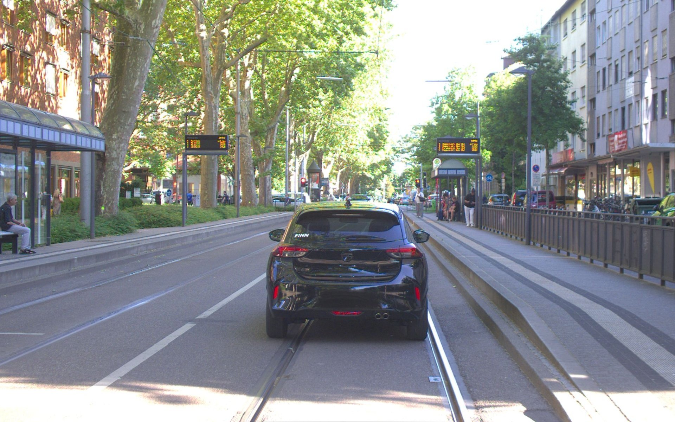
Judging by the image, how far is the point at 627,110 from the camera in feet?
224

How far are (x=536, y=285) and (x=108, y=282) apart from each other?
7987 mm

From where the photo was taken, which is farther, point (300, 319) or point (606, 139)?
point (606, 139)

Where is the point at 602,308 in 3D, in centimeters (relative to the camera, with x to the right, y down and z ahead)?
(286, 108, 1288)

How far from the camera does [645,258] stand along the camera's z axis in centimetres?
1858

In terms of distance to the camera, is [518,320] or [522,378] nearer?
[522,378]

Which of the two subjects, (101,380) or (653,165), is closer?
(101,380)

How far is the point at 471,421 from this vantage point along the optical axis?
8.33 metres

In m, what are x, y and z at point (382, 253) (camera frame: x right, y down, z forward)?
(0.46, 0.45, 11.78)

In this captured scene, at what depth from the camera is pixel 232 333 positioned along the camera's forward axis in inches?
518

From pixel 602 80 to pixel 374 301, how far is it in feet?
219

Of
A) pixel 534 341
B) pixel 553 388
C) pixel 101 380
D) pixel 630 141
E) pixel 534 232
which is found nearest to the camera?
pixel 553 388

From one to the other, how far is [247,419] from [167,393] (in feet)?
3.66

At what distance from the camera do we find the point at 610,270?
65.9 ft

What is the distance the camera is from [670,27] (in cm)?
5675

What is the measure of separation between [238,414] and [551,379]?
2.51 m

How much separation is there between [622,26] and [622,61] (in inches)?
78.5

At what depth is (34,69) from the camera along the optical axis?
6639cm

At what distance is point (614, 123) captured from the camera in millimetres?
72160

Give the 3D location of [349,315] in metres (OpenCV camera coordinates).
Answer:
(0.14, 1.05, 11.69)

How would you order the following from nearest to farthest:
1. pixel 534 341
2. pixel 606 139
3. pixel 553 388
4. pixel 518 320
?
pixel 553 388 < pixel 534 341 < pixel 518 320 < pixel 606 139

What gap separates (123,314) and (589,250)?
11.5 metres

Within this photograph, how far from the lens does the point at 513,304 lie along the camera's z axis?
1409 cm
